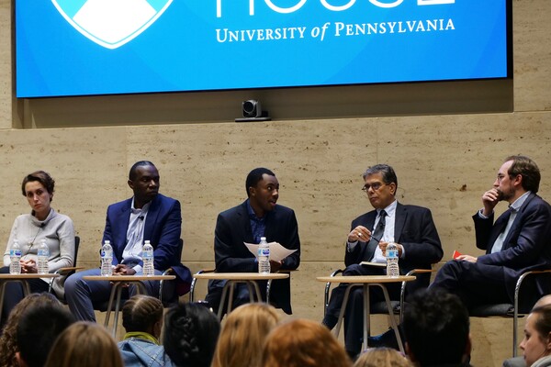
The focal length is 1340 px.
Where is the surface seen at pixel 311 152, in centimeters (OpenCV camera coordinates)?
(29, -24, 1063)

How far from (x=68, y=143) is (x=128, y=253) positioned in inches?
74.4

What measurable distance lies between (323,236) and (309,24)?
5.59 ft

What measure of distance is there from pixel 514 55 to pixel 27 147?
4280 mm

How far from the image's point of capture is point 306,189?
10.7m

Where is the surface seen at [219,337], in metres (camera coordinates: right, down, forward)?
(-0.17, 0.46, 3.99)

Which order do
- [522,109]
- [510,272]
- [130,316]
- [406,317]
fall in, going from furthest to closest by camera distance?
[522,109], [510,272], [130,316], [406,317]

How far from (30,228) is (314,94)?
2509 mm

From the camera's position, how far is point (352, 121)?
415 inches

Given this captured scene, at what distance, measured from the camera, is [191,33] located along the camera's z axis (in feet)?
36.6

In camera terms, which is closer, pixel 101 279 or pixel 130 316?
pixel 130 316

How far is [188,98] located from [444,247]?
2570 mm

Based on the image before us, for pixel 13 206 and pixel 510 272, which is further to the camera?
pixel 13 206

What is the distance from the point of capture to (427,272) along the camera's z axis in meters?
9.22

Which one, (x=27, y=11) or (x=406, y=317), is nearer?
(x=406, y=317)

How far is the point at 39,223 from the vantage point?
34.2ft

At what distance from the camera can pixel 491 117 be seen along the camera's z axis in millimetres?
10093

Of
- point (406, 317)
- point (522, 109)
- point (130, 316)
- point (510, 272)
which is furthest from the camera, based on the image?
point (522, 109)

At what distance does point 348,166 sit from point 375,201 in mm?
1135

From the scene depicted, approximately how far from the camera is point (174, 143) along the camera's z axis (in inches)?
436

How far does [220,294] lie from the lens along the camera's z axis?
31.0ft

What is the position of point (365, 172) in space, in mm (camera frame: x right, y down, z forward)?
(641, -76, 9581)

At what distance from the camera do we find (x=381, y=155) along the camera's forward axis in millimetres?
10451
